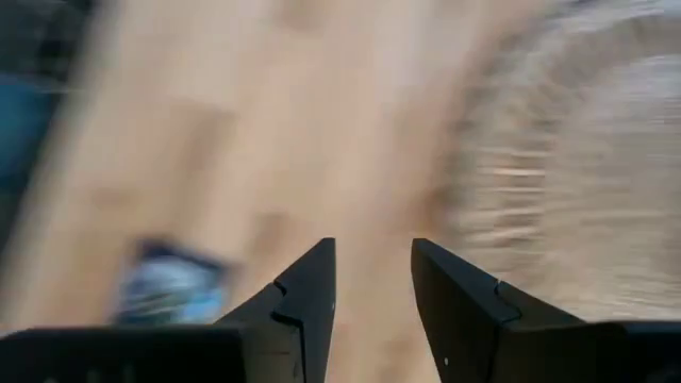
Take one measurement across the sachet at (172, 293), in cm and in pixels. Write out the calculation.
Physical size ≈ 6.3 cm
Edge pixels: (126, 279), (222, 308)
Apparent size = √((222 - 126)² + (308 - 279)²) = 100 px
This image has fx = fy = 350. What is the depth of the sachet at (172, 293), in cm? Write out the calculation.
Depth = focal length · physical size / apparent size = 350 · 6.3 / 100 = 22.1 cm
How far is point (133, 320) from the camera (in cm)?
22.2
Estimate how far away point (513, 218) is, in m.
0.261
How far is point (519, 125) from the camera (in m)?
0.264
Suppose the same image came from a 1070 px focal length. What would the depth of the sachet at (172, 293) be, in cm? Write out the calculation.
Depth = focal length · physical size / apparent size = 1070 · 6.3 / 100 = 67.4 cm
